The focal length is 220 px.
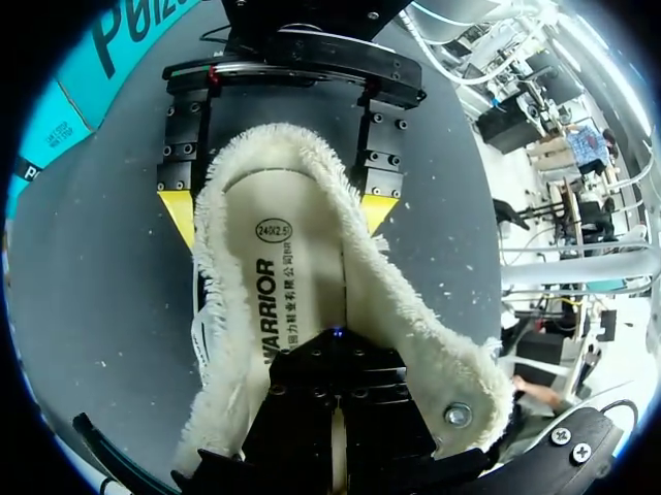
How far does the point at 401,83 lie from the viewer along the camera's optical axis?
0.080m

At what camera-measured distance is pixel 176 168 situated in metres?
0.071

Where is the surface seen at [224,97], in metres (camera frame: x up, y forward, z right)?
(0.116, 0.115, -0.083)

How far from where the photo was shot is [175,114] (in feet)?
0.204

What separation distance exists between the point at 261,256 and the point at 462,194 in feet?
0.643

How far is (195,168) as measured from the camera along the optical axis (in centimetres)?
7.8

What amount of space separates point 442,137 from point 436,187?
0.074m

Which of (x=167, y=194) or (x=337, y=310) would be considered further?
(x=337, y=310)

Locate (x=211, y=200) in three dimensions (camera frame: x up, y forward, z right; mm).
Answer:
(24, 85, -57)

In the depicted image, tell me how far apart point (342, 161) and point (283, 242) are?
7.7 centimetres

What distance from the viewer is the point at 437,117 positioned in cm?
19.8

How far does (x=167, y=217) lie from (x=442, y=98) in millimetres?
330

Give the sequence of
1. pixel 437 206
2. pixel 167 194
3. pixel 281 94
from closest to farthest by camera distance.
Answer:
1. pixel 167 194
2. pixel 281 94
3. pixel 437 206

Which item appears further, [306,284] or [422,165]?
[422,165]

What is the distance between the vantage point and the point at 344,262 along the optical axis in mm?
106

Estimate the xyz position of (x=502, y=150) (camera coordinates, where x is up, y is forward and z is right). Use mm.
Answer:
(1022, 1509, 1630)

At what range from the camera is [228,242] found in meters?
0.092

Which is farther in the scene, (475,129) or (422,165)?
(475,129)

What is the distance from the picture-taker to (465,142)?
8.39 inches

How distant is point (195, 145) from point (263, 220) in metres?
0.049

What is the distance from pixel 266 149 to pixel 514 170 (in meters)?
2.932

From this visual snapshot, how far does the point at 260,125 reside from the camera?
0.406 ft

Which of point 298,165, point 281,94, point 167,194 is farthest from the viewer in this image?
point 281,94
